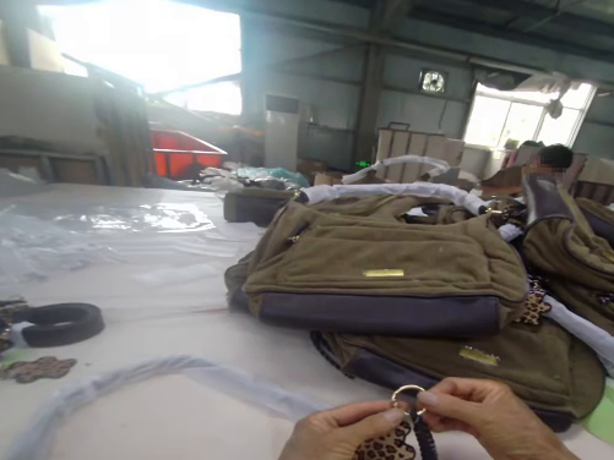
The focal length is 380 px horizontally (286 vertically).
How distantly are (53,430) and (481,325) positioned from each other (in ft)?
1.372

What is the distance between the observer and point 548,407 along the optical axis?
32.7cm

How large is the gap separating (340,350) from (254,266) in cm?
18.6

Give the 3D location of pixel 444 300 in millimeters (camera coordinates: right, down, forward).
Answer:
(142, 96, 366)

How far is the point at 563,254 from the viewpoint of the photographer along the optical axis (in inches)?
15.78

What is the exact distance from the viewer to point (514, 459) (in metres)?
0.225

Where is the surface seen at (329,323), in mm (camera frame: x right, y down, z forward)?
(25, 134, 404)

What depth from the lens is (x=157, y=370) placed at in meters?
0.449

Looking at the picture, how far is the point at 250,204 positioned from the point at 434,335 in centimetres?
90.6

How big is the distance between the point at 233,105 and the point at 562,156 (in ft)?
22.372

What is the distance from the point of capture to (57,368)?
0.475 m

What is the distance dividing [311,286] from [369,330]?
91 millimetres

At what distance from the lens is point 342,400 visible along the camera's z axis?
1.245 feet

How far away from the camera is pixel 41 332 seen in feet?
1.765

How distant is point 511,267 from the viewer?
0.393 meters

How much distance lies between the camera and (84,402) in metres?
0.405

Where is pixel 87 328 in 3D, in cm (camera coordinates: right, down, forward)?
(-28.6, 17.8, 55.8)
